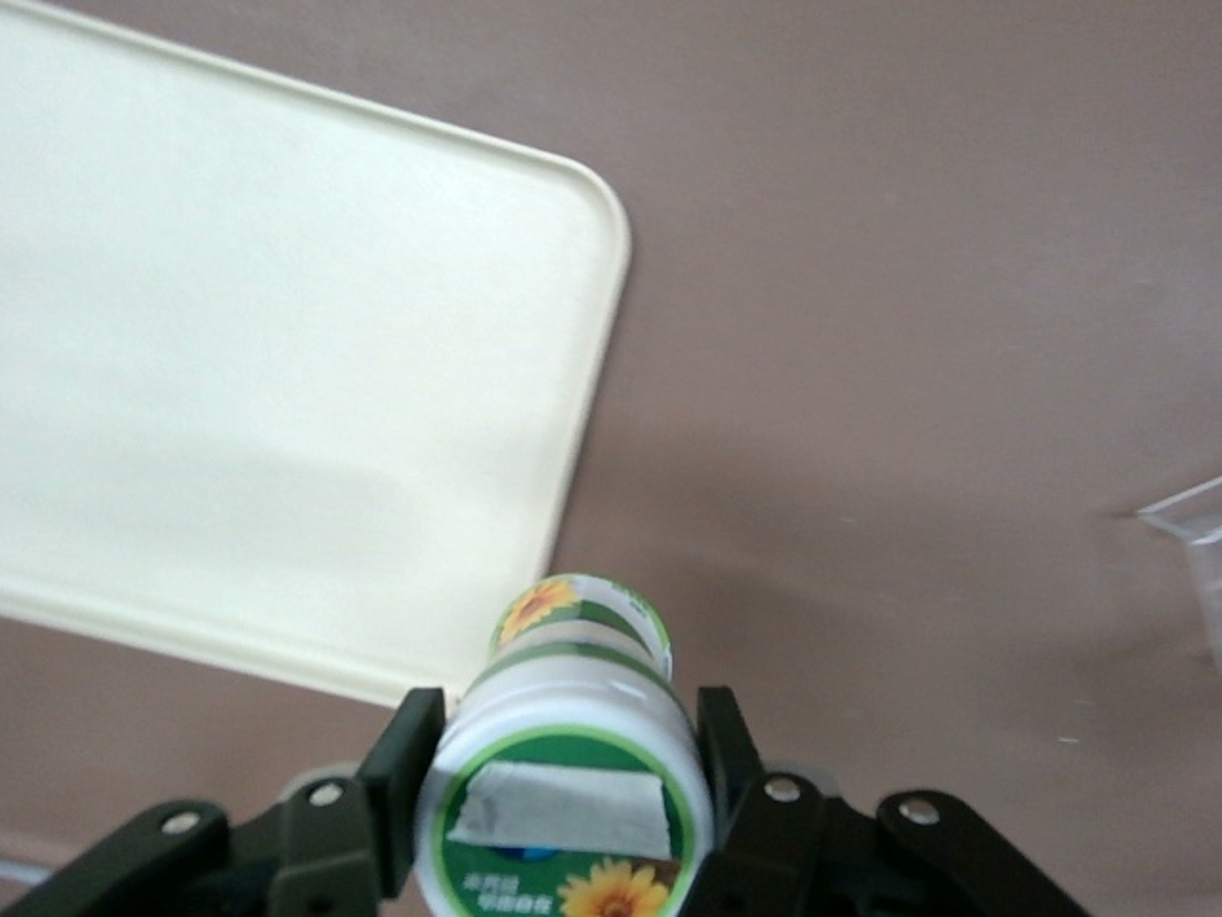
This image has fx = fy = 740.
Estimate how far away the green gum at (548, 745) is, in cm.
13.0
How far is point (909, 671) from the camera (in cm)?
37.3
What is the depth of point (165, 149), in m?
0.310
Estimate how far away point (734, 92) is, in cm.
30.9
